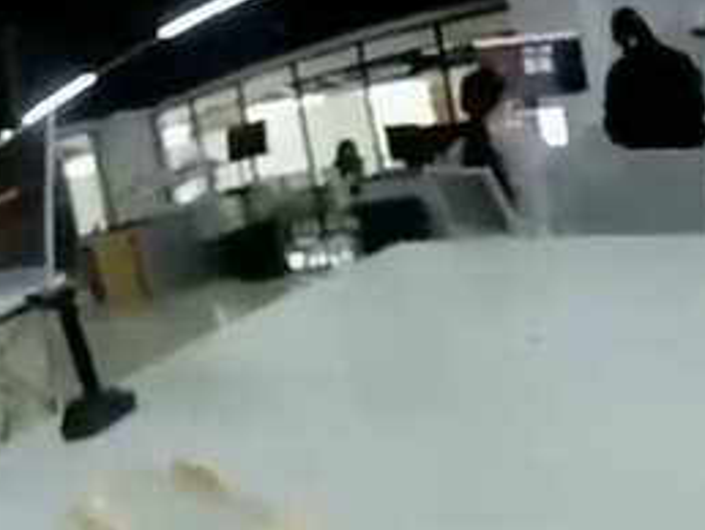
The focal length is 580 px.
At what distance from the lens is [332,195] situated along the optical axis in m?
5.49

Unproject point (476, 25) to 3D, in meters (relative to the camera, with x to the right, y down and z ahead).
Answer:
(1.235, -2.453, 5.447)

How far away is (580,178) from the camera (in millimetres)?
1511

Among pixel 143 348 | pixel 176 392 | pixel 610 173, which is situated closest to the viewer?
pixel 176 392

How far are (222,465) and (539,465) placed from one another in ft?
0.86

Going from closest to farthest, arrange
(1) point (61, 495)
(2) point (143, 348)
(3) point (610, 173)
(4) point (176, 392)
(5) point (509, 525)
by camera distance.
(5) point (509, 525)
(1) point (61, 495)
(4) point (176, 392)
(3) point (610, 173)
(2) point (143, 348)

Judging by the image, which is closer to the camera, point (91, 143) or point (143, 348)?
point (143, 348)

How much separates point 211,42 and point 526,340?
5.58 meters

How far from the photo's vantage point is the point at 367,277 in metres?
1.10

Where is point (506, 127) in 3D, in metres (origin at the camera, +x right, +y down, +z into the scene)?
(0.601, -0.553, 2.186)

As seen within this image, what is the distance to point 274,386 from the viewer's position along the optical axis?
2.060ft

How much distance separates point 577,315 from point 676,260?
0.31 m

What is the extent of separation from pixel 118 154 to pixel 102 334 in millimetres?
2032

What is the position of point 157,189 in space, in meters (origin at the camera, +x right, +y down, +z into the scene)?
(-1.907, -0.767, 5.445)

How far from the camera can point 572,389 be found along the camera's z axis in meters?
0.49

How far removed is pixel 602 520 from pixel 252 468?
0.28 meters

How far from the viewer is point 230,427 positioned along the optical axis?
1.780 feet

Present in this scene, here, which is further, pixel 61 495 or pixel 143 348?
pixel 143 348

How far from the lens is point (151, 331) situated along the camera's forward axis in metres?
4.18

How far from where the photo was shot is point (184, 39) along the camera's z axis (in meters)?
5.39

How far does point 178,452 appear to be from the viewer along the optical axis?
0.50 metres

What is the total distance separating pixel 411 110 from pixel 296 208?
150.7 centimetres

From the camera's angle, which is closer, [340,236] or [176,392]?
[176,392]
